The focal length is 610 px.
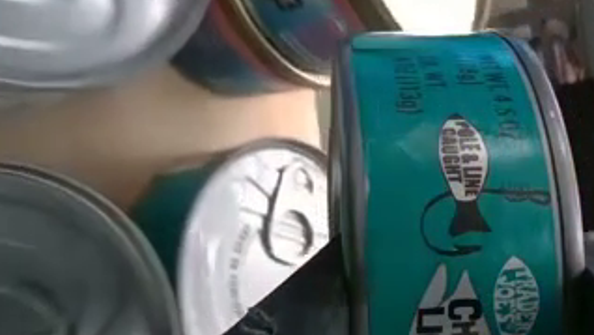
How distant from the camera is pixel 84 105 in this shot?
0.183 m

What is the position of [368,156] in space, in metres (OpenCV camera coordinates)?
(0.011, -0.002, 0.088)

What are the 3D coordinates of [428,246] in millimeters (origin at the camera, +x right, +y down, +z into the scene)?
(19, 11, 84)

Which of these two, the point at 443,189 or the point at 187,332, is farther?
the point at 187,332

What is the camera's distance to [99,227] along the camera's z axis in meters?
0.147

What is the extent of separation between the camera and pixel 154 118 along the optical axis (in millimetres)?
199

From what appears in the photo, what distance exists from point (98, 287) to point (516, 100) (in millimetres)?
101

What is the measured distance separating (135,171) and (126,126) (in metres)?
0.014

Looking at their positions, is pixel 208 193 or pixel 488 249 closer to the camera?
pixel 488 249

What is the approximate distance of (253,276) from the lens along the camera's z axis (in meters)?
0.179

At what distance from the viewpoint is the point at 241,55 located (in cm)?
18.5

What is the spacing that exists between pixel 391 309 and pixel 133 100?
0.433 ft

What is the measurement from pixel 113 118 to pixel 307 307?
0.128 metres

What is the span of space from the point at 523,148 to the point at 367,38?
0.110ft

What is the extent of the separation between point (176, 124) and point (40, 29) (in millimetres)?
97

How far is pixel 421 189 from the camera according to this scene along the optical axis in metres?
0.086

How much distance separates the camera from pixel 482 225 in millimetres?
84

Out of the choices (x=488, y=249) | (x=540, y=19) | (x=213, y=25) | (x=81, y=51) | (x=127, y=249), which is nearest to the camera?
(x=488, y=249)

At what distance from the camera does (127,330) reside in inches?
5.85

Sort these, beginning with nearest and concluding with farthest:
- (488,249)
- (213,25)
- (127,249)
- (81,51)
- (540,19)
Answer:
(488,249)
(81,51)
(127,249)
(213,25)
(540,19)

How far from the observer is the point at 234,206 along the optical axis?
17.7cm

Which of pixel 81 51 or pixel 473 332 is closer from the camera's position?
pixel 473 332

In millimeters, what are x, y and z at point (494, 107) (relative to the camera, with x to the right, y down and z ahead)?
(30, -9, 91)
